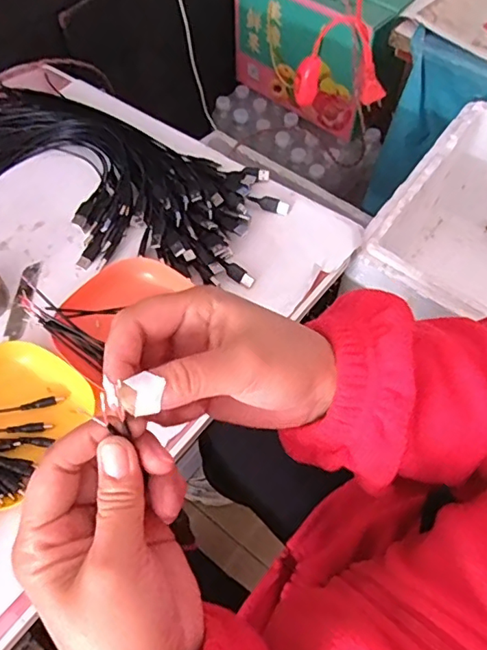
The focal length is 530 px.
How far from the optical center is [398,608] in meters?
0.274

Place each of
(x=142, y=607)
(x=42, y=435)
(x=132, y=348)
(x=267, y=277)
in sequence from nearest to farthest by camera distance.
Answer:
1. (x=142, y=607)
2. (x=132, y=348)
3. (x=42, y=435)
4. (x=267, y=277)

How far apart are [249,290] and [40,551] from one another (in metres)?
0.379

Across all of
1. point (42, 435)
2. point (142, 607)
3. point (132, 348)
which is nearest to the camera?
point (142, 607)

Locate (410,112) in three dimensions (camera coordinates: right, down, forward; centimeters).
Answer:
(26.3, -33.4, 84.4)

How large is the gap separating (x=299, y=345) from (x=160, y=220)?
0.349 m

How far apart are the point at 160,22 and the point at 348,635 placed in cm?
95.5

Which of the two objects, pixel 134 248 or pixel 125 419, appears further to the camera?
pixel 134 248

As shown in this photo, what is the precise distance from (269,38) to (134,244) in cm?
70.1

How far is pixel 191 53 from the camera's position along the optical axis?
1.001 m

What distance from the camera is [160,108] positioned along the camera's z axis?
3.322 ft

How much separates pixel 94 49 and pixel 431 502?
833mm

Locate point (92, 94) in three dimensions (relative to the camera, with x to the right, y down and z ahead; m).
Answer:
(-0.205, -0.312, 0.724)

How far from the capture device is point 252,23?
3.511ft

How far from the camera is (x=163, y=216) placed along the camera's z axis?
1.902ft

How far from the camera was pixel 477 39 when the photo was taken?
2.515ft

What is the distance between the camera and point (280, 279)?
1.864 ft

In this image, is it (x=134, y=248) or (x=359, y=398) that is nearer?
(x=359, y=398)

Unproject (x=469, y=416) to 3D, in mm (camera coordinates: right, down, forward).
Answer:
(134, 54, 317)

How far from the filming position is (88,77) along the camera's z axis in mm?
808

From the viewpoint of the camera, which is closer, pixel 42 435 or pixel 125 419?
pixel 125 419

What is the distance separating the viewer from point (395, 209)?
0.642 meters

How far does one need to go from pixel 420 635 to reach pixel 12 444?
0.362 metres
